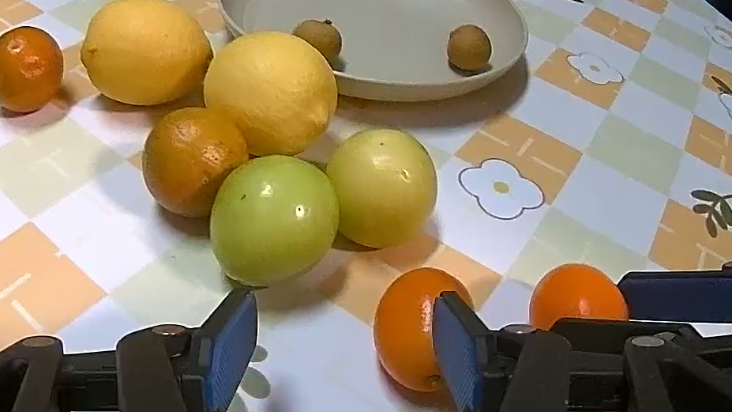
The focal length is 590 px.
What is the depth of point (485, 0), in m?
0.398
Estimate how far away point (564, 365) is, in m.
0.088
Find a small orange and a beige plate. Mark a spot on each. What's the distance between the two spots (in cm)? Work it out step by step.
Small orange: at (404, 311), depth ≈ 18.4 cm
Beige plate: at (392, 1), depth ≈ 40.5 cm
Gap across the image ≈ 16.3 cm
Depth gap = 40.5 - 18.4 = 22.1 cm
Distance = √(gap across the image² + depth gap²) = √(16.3² + 22.1²) = 27.5 cm
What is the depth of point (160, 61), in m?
0.265
